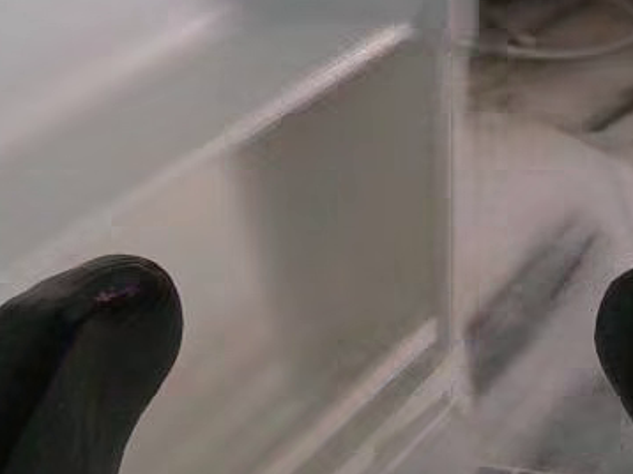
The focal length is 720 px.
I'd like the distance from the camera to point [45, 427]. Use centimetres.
Looks like 6.5 centimetres.
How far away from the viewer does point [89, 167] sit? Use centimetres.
27.1 centimetres from the camera.
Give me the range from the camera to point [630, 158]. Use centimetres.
That's 117.0 centimetres.
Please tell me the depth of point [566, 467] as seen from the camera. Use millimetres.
I'd say 806 millimetres.
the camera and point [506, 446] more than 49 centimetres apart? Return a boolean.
True
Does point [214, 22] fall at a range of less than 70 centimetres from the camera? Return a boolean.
True
